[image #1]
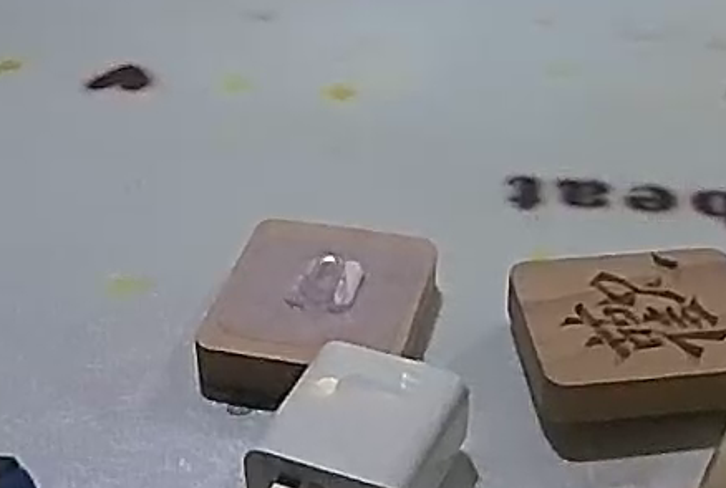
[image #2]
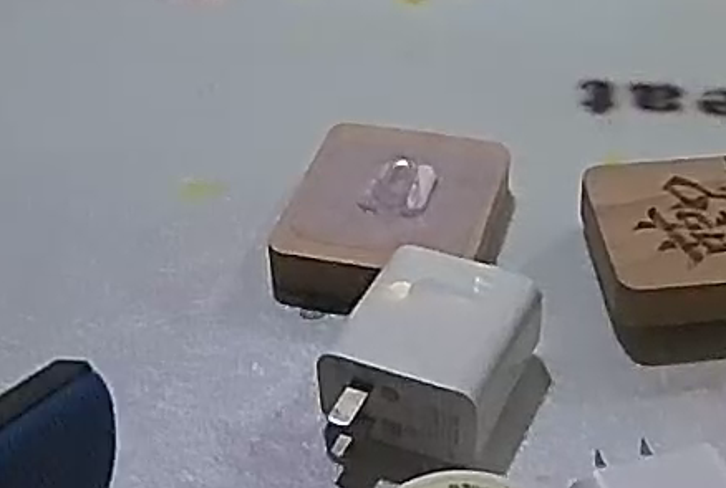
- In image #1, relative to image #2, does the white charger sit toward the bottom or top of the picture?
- bottom
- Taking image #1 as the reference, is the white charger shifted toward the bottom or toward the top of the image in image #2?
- toward the top
